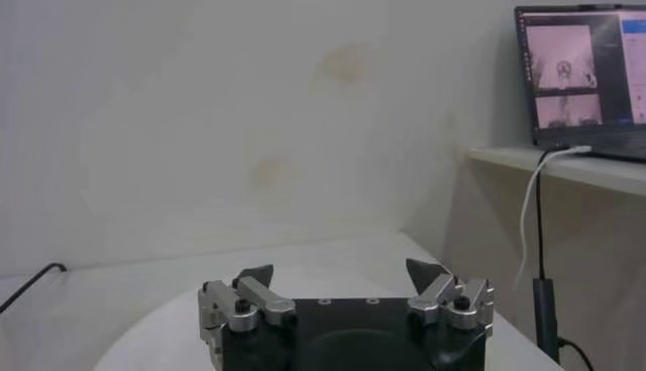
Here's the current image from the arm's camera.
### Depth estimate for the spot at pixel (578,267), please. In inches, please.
27.8 in.

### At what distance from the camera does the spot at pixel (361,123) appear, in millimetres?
The spot at pixel (361,123) sits about 608 mm away.

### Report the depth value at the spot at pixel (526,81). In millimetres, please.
586 mm from the camera.

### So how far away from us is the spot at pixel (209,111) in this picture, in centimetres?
Roughly 55.7 cm.

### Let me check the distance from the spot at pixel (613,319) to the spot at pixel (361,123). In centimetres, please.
About 71.6 cm, straight-line.

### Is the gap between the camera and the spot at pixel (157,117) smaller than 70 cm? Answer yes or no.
yes

